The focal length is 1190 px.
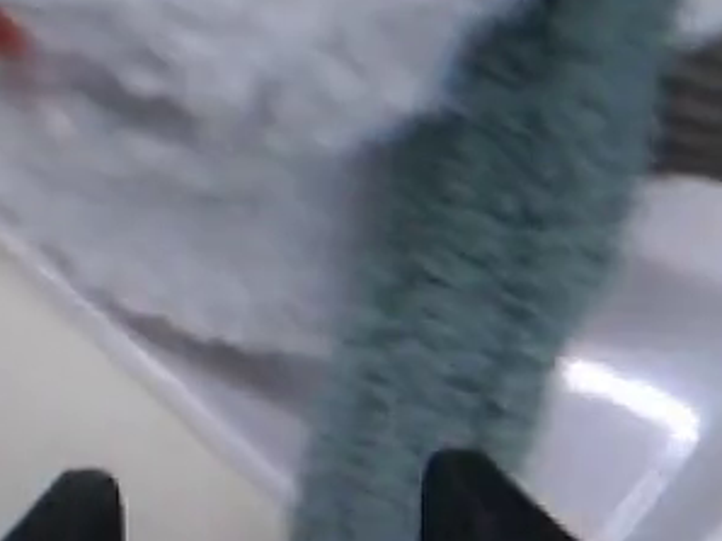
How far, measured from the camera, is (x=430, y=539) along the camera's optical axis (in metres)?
0.11

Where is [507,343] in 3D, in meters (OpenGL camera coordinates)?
(0.022, -0.011, -0.182)

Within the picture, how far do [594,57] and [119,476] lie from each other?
0.16 m

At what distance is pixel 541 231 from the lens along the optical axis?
168 millimetres

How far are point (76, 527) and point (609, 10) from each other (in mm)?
88

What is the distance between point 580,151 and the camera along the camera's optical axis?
15.7 cm

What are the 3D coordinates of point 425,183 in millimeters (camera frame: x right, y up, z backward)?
(9, 12, -170)

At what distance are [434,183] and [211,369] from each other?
11.7 centimetres

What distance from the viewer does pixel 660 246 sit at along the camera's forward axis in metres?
0.27

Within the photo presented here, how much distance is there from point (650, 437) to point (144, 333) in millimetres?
113

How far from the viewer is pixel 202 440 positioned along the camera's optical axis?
268 mm

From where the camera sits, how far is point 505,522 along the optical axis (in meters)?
0.10

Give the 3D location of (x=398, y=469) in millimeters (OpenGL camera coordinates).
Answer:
(6, -33, -199)

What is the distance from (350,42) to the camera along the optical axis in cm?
13.1

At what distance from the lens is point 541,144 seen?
0.522ft

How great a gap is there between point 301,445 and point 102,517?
0.16 meters

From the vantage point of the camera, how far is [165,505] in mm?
266

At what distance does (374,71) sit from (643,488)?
0.494 ft
